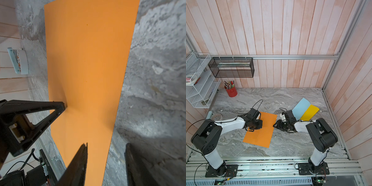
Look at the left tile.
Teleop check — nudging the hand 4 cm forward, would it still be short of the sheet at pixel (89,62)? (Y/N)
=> Y
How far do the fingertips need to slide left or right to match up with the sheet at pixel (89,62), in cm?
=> 2.2 to the left
